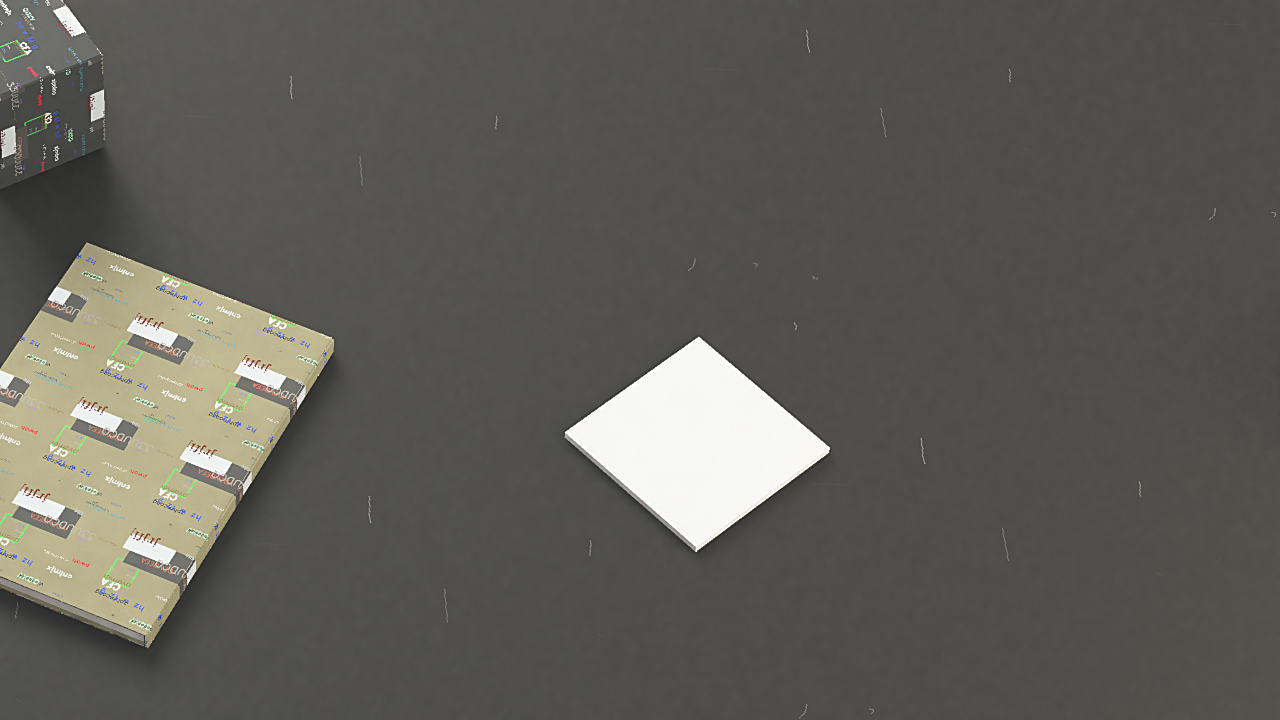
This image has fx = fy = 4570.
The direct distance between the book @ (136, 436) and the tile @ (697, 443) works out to 0.28 m.
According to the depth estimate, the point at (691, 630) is 2.27 m from the camera.
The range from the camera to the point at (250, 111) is 2.46 m.
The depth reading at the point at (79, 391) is 2.32 m.
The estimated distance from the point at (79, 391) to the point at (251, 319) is 0.10 m.
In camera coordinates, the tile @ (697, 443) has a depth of 2.33 m.
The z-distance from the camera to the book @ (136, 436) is 2.30 m.
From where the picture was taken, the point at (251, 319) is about 2.36 m away.
